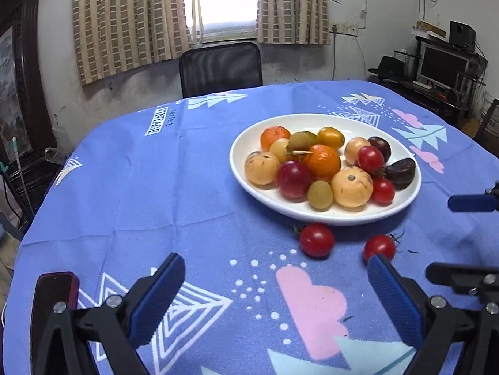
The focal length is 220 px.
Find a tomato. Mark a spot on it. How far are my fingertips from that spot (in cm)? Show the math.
Where the fingertips would meet: pixel (274, 248), depth: about 13.1 cm
Tomato: pixel (317, 240), depth: about 19.1 cm
Forward = object depth - fingertip depth = 19.1 - 13.1 = 6.0 cm
Right of the fingertips: about 3.7 cm
Down from the fingertips: about 1.0 cm
Distance = sqrt(forward^2 + right^2 + down^2) = sqrt(6.0^2 + 3.7^2 + 1.0^2) = 7.1 cm
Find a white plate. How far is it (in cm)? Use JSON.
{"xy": [246, 143], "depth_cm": 31.4}
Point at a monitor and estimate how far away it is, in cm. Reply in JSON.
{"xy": [441, 67], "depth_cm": 117.0}
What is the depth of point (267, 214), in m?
0.24
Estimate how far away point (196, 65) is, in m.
0.96
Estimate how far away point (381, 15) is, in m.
1.18
